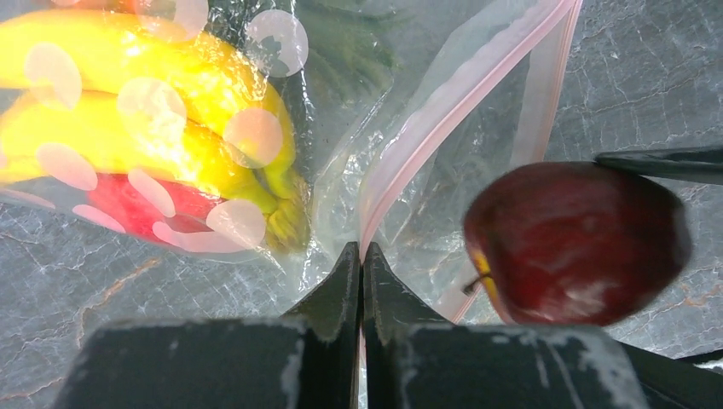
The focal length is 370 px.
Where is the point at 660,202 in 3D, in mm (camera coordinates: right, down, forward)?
(111, -1, 138)

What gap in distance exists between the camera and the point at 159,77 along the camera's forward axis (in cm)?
14.7

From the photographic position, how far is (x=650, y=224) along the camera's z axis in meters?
0.13

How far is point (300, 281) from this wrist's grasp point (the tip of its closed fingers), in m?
0.13

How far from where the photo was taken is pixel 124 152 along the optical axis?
6.03 inches

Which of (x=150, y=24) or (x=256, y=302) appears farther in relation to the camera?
(x=256, y=302)

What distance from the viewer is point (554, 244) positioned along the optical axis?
0.13 metres

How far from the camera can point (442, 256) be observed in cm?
26.2

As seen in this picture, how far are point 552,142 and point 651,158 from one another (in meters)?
0.12

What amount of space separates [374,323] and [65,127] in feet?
0.52

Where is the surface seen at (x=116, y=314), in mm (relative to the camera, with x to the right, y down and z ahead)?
(-189, 82, 274)

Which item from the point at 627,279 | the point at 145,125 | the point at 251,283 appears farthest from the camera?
the point at 251,283

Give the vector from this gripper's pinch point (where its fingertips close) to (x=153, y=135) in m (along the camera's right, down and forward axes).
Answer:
(-0.087, -0.047, 0.002)

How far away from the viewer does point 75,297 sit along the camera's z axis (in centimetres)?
27.3

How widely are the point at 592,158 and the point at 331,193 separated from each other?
180 mm

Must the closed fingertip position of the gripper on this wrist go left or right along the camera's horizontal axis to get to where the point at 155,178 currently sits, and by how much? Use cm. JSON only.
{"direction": "left", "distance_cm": 9.0}

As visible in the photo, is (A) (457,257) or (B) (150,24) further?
(A) (457,257)

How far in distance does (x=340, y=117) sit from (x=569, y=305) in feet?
0.59

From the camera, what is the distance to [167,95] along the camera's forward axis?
0.15 meters

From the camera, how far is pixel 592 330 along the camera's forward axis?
34 mm

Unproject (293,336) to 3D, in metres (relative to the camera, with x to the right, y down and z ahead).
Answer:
(-0.007, 0.012, 0.033)

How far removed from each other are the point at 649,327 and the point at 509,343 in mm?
313

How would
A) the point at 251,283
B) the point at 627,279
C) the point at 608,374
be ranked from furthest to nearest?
the point at 251,283 → the point at 627,279 → the point at 608,374

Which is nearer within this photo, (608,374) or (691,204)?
(608,374)

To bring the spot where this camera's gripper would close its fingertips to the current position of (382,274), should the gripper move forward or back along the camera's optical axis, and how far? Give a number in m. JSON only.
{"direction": "back", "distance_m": 0.042}

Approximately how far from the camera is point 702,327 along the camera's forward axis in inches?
10.45

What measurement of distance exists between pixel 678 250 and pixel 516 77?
15.0 centimetres
